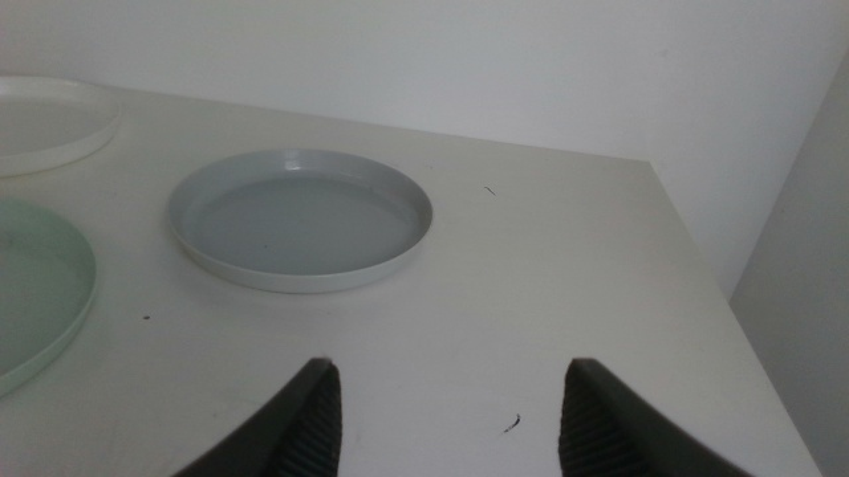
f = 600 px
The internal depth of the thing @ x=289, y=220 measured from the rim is 16mm.
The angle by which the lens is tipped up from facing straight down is 58 deg.
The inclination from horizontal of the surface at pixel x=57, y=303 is 1 deg.
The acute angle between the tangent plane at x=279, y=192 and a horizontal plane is 1 deg.
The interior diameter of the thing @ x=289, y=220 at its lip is 176mm.
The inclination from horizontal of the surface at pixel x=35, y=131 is 1 deg.
